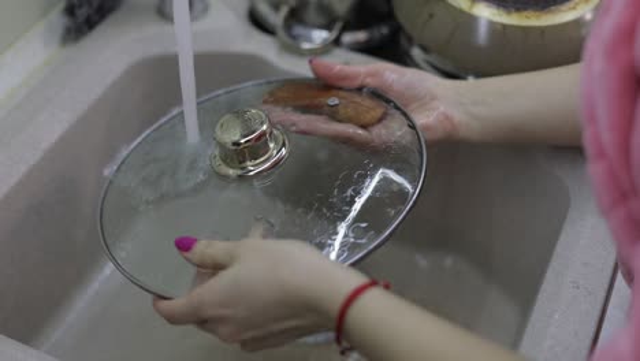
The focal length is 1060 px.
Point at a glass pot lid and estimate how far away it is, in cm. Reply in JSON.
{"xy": [264, 178], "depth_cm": 85.2}
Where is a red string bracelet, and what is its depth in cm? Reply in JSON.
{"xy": [349, 305], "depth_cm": 72.9}
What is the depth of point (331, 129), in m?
0.885
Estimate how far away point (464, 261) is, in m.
1.099
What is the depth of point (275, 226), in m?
0.831
